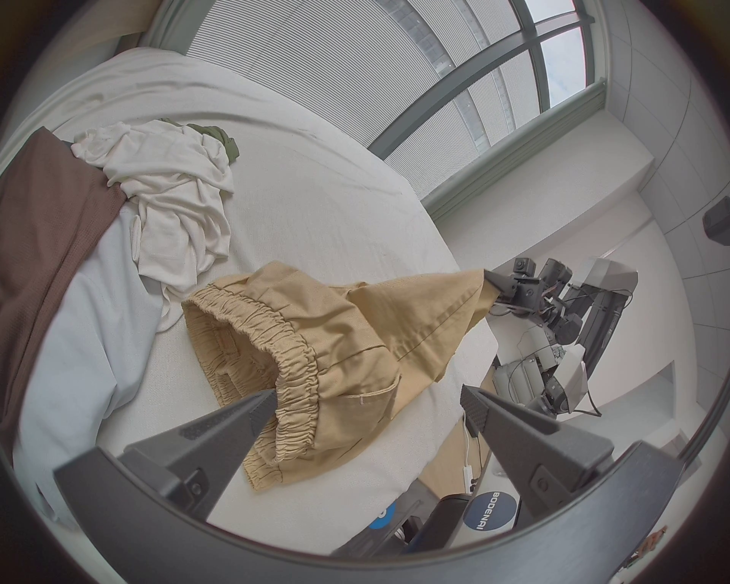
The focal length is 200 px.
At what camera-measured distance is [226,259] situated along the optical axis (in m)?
0.211

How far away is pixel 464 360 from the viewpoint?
558 millimetres

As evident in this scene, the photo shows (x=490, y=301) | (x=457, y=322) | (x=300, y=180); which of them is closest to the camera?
(x=457, y=322)

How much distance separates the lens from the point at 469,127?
46.56 inches

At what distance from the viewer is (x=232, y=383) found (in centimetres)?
14.9

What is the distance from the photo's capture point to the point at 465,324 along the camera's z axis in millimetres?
237

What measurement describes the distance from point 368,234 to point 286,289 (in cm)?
38.0

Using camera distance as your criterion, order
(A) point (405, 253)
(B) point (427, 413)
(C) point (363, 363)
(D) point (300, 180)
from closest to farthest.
(C) point (363, 363), (B) point (427, 413), (D) point (300, 180), (A) point (405, 253)

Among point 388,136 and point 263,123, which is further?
point 388,136

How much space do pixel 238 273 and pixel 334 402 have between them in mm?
189

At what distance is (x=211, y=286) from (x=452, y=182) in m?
1.989

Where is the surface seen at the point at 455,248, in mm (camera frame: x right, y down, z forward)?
(978, -473, 1981)

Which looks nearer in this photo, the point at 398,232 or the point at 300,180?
the point at 300,180

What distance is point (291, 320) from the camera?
0.448 ft

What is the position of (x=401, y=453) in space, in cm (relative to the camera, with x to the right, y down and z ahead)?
(5.6, 24.3, 24.5)

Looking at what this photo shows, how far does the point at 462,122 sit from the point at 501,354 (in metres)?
2.757

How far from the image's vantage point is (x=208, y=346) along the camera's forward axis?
15.3cm

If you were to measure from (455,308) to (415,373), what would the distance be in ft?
0.314

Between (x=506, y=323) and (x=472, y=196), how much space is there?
1.729m

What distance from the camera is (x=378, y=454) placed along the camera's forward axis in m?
0.220

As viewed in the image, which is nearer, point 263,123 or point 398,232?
point 263,123

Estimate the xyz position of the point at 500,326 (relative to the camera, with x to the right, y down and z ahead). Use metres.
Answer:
(1.881, 0.477, 2.377)

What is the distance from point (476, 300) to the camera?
9.51 inches
